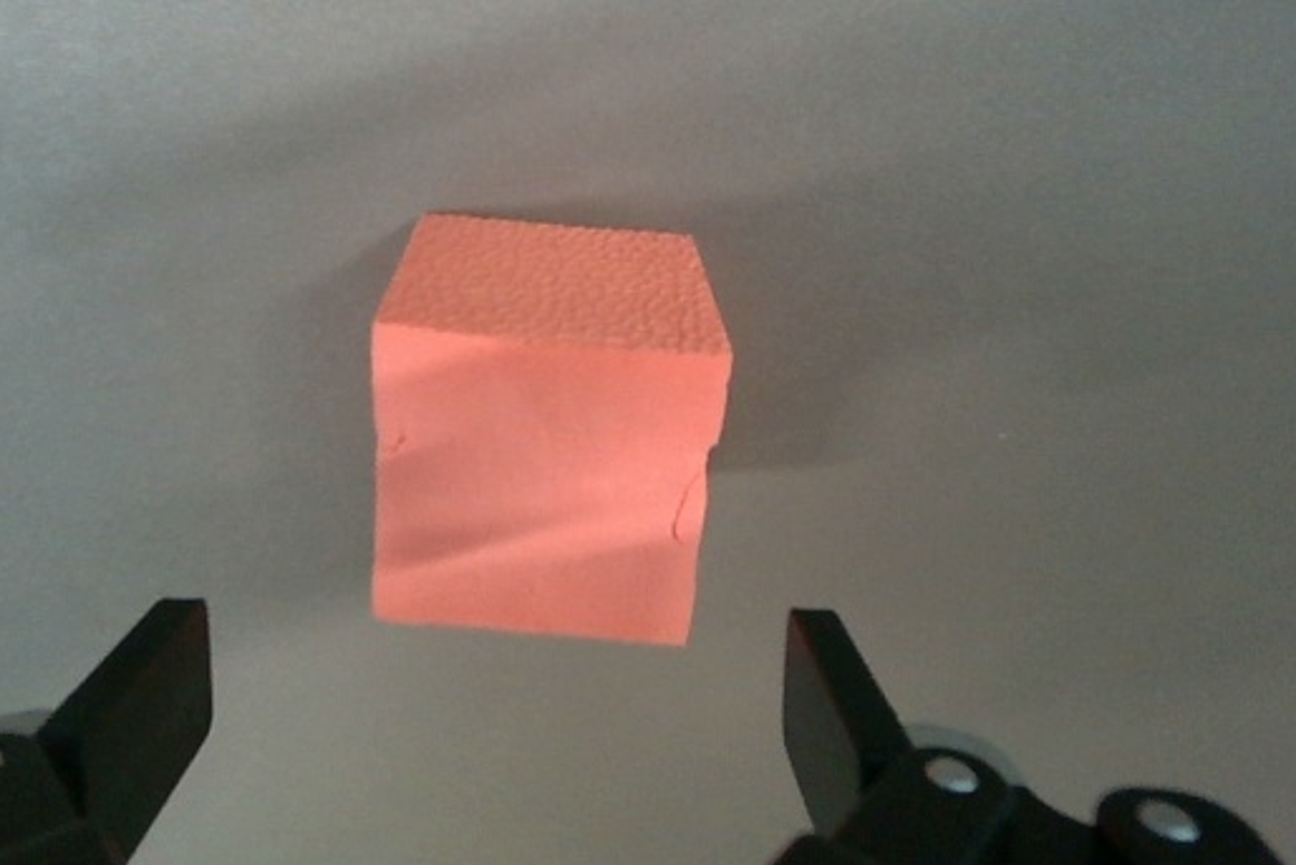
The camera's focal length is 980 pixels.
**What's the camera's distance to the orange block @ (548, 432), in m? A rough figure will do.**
roughly 0.16 m

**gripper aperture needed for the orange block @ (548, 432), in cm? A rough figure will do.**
roughly 6 cm

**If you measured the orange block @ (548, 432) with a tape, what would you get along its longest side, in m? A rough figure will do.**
roughly 0.08 m

